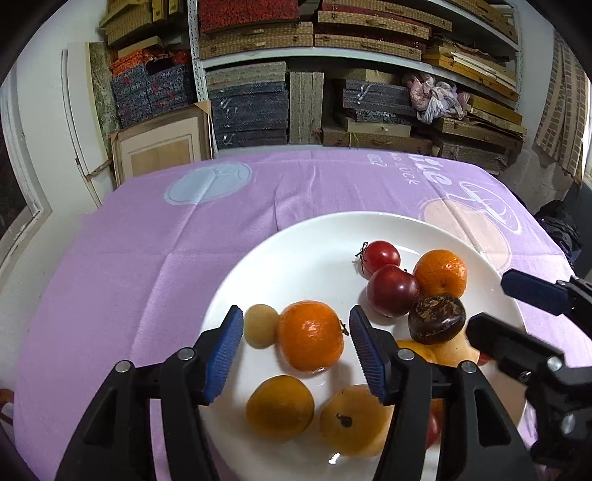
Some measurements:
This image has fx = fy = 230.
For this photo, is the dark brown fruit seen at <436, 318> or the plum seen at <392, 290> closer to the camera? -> dark brown fruit
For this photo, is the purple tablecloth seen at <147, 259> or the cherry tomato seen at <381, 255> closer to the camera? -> cherry tomato
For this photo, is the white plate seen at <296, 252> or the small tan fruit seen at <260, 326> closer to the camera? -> small tan fruit
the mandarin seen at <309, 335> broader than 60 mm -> No
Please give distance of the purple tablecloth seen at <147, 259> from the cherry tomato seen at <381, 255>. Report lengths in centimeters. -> 26
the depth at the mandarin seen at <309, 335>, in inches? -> 5
